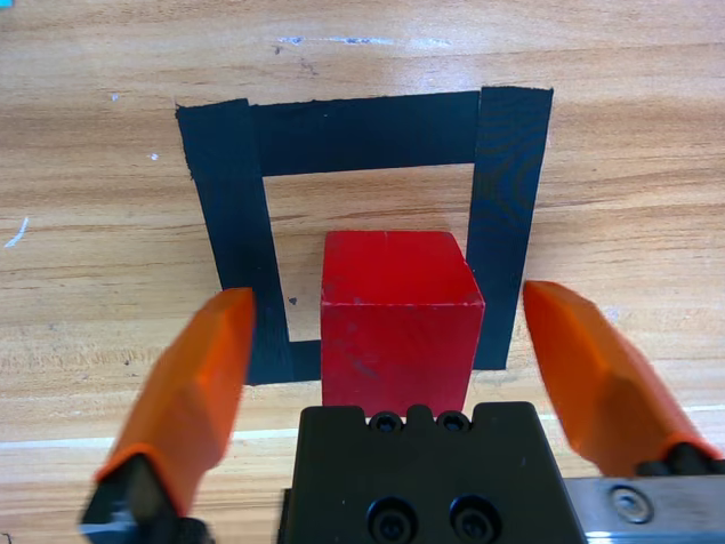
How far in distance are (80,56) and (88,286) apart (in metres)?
0.072

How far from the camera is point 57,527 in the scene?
22.0 cm

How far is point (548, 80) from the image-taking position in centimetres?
12.0

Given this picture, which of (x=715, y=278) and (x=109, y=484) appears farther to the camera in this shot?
(x=715, y=278)

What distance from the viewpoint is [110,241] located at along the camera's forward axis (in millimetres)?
141

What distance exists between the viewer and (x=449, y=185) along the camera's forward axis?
135 mm

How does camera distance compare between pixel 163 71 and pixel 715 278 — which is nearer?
pixel 163 71

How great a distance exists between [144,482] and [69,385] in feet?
0.404

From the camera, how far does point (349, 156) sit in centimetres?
12.9

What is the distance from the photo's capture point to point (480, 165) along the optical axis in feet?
0.433

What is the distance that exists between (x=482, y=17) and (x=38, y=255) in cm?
15.0

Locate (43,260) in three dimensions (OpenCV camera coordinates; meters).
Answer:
(-0.103, -0.004, 0.144)

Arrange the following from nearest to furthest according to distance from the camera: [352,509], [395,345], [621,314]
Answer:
[352,509]
[395,345]
[621,314]

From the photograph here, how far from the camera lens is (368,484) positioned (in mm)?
66

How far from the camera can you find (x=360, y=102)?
0.122 meters

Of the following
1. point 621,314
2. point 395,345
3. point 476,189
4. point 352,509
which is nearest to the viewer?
point 352,509

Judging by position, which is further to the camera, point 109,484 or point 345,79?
point 345,79

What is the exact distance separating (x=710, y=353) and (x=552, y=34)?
140 millimetres

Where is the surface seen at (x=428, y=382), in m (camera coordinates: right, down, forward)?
(0.017, 0.029, 0.117)

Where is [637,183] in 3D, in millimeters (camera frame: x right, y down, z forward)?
(84, -27, 136)

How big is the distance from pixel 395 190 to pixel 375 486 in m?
0.090

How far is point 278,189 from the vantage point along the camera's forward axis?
0.134m
